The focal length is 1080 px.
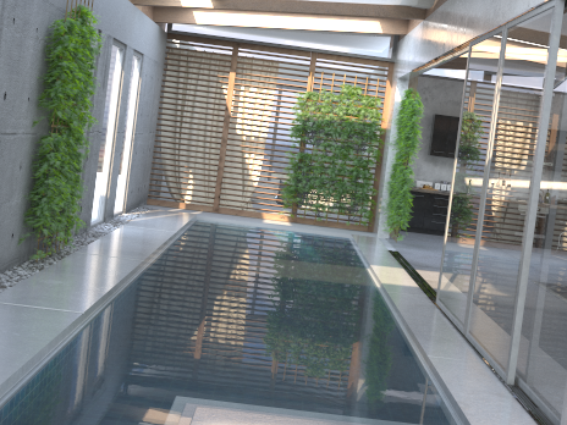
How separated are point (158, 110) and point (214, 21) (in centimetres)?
231

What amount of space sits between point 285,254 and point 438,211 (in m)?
6.59

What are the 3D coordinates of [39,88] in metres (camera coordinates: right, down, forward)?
(-2.27, -1.16, 10.17)

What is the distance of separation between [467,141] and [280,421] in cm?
533

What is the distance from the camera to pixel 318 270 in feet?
43.8

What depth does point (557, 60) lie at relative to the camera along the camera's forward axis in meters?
7.57

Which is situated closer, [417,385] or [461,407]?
[461,407]

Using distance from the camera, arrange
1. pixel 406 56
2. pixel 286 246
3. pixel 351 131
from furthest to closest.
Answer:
pixel 351 131, pixel 406 56, pixel 286 246

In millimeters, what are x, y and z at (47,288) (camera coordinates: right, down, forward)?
(-1973, 635, 9167)

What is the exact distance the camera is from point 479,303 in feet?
29.3

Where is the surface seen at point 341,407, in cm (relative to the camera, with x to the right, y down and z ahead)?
(36, 119, 665)

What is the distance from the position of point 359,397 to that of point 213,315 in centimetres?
259

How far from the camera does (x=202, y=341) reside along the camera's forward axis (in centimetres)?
815

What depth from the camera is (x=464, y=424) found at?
21.4ft

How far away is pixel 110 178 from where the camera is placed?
1508 centimetres

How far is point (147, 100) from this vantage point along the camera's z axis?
1775 centimetres

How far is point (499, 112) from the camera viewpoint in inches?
357

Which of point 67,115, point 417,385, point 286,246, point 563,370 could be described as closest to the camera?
point 563,370

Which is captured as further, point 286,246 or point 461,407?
point 286,246

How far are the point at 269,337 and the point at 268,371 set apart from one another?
4.03 ft

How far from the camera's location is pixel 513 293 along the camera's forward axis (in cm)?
772

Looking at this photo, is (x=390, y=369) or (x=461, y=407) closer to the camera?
(x=461, y=407)

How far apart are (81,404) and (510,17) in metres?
5.01
